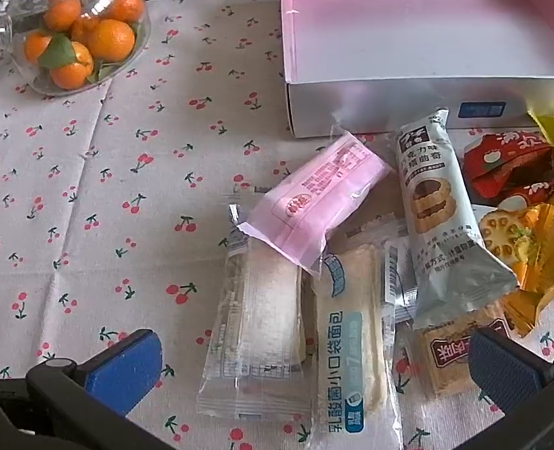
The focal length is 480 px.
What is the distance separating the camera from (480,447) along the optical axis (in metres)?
0.06

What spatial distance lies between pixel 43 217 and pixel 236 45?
208mm

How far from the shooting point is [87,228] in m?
0.29

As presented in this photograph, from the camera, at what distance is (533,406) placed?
7.2cm

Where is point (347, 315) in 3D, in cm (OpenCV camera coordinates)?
(3.1, 4.0, 20.7)

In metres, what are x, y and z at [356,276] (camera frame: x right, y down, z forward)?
(0.037, 0.024, 0.217)

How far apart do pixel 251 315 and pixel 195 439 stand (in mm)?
66

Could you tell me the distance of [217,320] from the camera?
0.781ft

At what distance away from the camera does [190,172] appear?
30.4cm

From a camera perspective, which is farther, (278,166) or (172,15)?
(172,15)

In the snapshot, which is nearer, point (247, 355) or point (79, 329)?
point (247, 355)

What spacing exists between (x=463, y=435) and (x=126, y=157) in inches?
10.69

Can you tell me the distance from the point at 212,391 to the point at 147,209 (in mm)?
126

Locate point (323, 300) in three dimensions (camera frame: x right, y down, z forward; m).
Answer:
(0.022, 0.035, 0.218)

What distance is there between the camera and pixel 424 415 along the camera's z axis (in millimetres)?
197

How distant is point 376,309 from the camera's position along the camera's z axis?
205 millimetres

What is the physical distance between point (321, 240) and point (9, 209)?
0.774ft

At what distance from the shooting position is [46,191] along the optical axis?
31.4 centimetres

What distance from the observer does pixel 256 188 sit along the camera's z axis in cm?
29.1

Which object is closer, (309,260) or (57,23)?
(309,260)

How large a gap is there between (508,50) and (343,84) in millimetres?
178

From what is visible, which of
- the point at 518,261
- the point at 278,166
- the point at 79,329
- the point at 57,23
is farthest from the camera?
the point at 57,23

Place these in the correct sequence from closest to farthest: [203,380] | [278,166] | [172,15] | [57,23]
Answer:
[203,380], [278,166], [57,23], [172,15]
